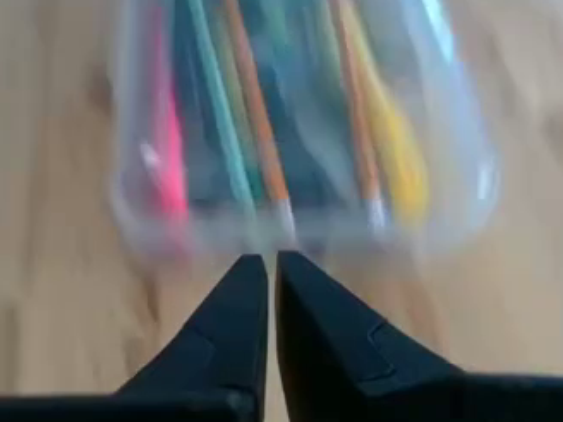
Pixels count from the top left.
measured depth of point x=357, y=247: 20.8 cm
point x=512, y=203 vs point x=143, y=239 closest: point x=143, y=239
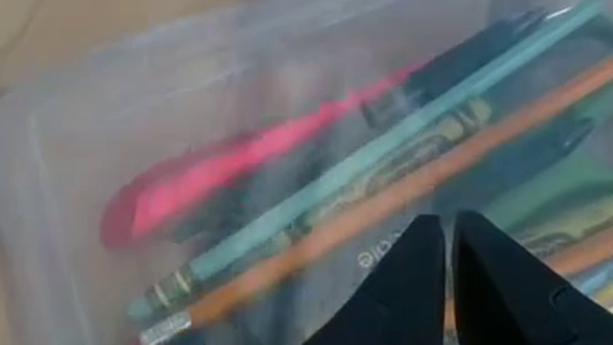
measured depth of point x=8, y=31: 23.6 cm
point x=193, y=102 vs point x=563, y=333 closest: point x=563, y=333
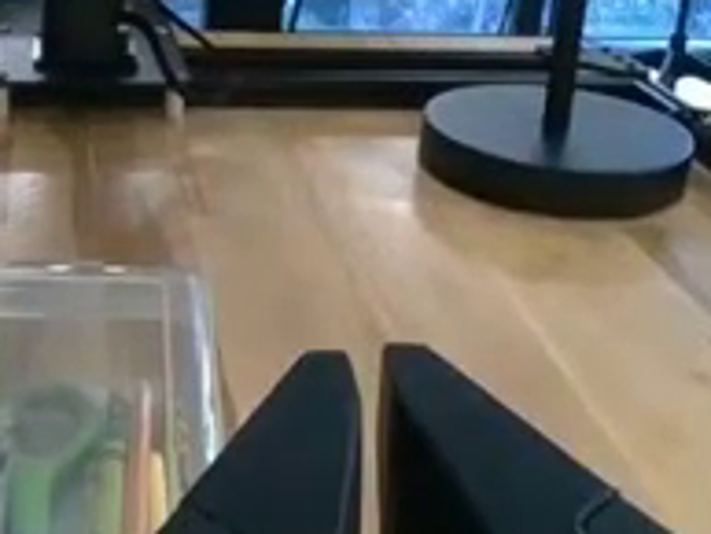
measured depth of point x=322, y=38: 86.4 cm
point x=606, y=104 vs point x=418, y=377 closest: point x=418, y=377
